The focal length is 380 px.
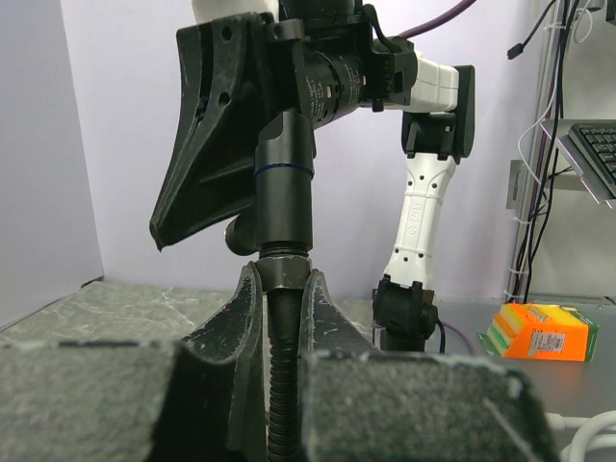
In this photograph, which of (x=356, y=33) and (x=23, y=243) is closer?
(x=356, y=33)

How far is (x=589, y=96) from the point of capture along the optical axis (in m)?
0.770

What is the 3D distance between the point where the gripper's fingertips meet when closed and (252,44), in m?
0.125

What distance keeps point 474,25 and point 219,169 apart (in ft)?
2.382

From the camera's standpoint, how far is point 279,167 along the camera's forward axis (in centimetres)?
15.0

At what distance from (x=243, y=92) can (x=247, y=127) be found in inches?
0.82

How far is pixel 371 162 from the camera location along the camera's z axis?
807mm

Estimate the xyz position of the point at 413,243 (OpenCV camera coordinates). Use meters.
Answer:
(0.151, 0.014, 0.534)

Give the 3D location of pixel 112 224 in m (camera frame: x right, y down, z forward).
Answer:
(-0.498, -0.022, 0.959)

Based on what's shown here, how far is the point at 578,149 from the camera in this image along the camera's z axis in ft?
1.940

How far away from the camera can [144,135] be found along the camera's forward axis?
0.875m

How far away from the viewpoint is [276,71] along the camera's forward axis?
0.692ft

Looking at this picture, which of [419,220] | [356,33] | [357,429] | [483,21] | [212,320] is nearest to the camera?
[357,429]

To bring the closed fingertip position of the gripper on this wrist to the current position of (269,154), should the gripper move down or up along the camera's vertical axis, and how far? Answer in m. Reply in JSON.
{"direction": "up", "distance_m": 0.050}

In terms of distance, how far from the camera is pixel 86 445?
2.9 cm

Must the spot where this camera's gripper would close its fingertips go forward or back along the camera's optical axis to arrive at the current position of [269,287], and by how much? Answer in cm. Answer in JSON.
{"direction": "back", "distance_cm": 1.8}

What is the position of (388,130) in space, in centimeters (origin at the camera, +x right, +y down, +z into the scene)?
(17.0, -21.5, 78.5)

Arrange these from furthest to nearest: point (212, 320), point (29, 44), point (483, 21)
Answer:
point (29, 44)
point (483, 21)
point (212, 320)

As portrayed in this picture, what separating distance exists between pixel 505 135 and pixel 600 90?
0.716ft

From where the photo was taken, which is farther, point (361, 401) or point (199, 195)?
point (199, 195)

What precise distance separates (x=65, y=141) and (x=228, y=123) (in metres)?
0.852

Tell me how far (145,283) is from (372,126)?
27.13 inches

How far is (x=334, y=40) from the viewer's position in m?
0.275

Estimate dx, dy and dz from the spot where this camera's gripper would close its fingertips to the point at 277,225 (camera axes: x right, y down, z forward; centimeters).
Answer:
(-0.5, -2.1, -0.7)

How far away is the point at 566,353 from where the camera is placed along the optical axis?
60.2cm

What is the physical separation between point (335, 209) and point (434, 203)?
0.340 m

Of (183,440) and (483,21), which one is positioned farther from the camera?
(483,21)
